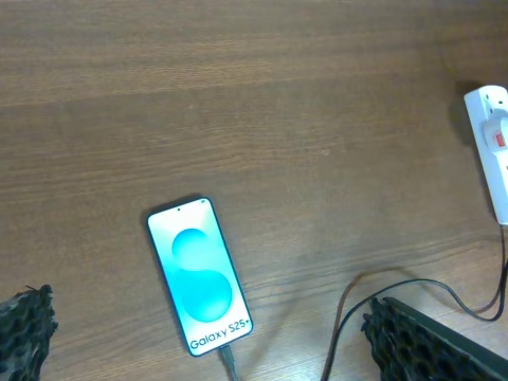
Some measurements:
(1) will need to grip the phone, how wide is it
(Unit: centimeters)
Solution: 7.2
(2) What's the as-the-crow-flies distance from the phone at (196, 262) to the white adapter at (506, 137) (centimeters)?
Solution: 45.4
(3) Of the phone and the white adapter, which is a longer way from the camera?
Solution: white adapter
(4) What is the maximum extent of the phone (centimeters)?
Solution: 15.7
